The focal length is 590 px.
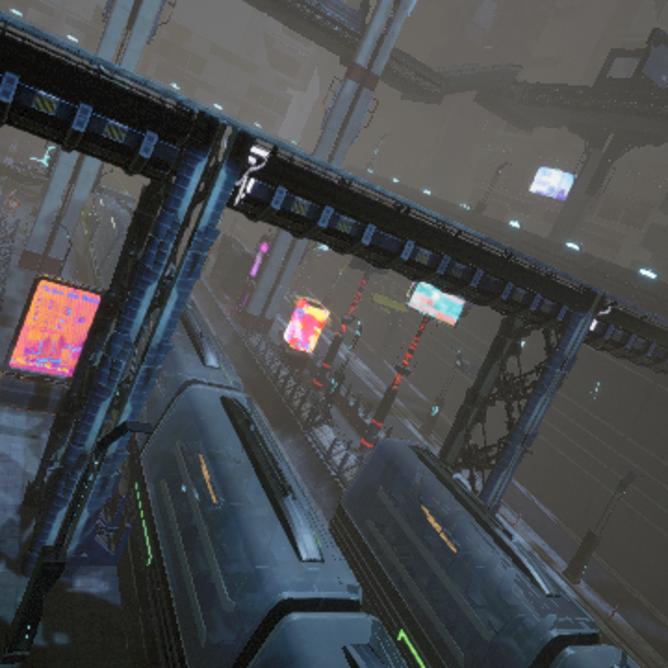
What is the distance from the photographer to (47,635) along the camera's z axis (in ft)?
46.5

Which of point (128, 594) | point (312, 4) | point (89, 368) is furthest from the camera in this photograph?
point (312, 4)

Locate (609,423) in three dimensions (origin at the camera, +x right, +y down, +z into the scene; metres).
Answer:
(14.93, 4.64, 32.58)

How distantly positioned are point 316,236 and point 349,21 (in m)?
27.9

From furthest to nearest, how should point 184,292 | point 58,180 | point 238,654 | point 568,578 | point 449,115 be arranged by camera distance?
point 449,115 → point 58,180 → point 568,578 → point 184,292 → point 238,654

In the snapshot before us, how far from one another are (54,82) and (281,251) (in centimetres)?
2894

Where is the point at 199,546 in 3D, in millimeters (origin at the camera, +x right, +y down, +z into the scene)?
(-3606, 5580, 16687)

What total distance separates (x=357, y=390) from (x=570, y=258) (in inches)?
632

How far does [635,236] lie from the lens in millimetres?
49768

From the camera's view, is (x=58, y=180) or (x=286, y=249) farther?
(x=286, y=249)

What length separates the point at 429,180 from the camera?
248 ft

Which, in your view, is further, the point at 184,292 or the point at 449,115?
the point at 449,115

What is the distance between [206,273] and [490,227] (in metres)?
24.2

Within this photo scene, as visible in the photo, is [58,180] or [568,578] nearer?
[568,578]

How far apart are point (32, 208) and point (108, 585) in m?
38.5

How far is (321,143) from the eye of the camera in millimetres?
37971

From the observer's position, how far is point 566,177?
57.0 m

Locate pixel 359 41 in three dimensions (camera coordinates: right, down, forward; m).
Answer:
(1.66, -19.45, 37.40)

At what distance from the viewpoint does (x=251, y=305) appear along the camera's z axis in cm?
4081

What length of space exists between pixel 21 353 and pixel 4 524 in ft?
34.6

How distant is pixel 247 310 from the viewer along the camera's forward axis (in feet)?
134

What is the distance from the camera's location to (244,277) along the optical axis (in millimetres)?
47353

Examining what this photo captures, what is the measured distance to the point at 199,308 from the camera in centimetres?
4245
